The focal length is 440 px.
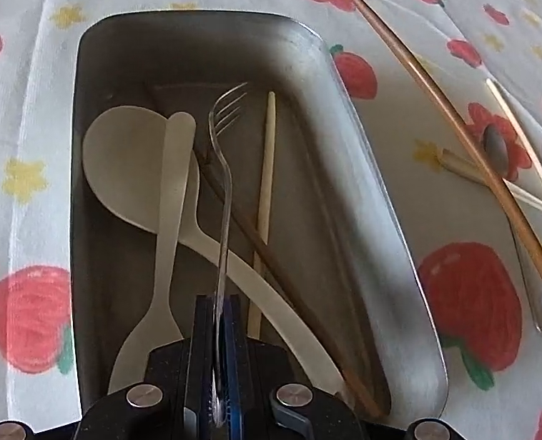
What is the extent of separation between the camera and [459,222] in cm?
25.0

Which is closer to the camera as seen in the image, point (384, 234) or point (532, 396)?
point (384, 234)

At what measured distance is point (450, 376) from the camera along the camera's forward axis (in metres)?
0.202

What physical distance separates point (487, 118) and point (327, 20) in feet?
0.481

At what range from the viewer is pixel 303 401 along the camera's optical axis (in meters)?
0.081

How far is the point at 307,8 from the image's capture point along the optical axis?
0.320 meters

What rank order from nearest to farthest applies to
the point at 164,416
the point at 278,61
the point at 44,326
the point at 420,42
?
the point at 164,416 → the point at 44,326 → the point at 278,61 → the point at 420,42

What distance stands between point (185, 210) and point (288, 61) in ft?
0.342

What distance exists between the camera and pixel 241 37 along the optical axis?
0.726 ft

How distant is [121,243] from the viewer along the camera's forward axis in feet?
0.634

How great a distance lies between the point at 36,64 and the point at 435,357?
26.6 centimetres

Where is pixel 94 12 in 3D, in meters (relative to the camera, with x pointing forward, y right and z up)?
(0.266, -0.121, 0.146)

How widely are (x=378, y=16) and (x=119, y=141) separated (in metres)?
0.258

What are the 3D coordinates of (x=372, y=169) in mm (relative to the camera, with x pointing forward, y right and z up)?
(180, 43, 21)

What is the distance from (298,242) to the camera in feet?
0.709

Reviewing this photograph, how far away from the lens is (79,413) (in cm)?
15.5

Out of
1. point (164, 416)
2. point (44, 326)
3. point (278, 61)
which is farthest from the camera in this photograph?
point (278, 61)

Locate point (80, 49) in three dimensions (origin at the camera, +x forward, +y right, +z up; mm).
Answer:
(173, -84, 77)

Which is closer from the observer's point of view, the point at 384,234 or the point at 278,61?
the point at 384,234

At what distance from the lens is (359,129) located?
188 millimetres

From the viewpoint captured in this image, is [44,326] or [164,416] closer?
[164,416]

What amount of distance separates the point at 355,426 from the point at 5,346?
0.155m

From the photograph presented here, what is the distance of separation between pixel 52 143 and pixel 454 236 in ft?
0.761
